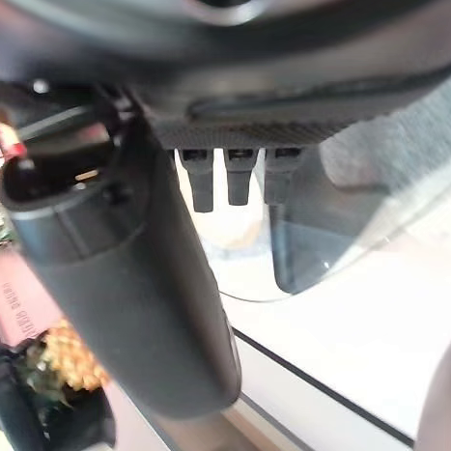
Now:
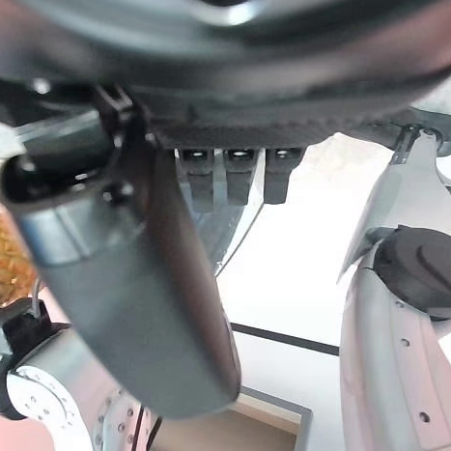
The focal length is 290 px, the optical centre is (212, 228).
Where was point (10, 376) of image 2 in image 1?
hidden
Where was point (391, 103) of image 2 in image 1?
on the gripper
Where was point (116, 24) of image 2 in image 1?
on the gripper
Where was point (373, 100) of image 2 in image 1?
on the gripper
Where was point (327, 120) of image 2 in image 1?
on the gripper
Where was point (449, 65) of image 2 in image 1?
on the gripper
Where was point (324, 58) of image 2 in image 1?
on the gripper
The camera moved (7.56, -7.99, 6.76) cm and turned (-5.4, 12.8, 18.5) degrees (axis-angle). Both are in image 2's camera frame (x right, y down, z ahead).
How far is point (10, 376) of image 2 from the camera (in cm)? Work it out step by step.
In image 1: hidden, so can't triangulate
Estimated depth ≈ 21.7 cm
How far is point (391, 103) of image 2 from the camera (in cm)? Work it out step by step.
In image 1: it moves with the camera, so can't triangulate
Estimated depth ≈ 5.2 cm
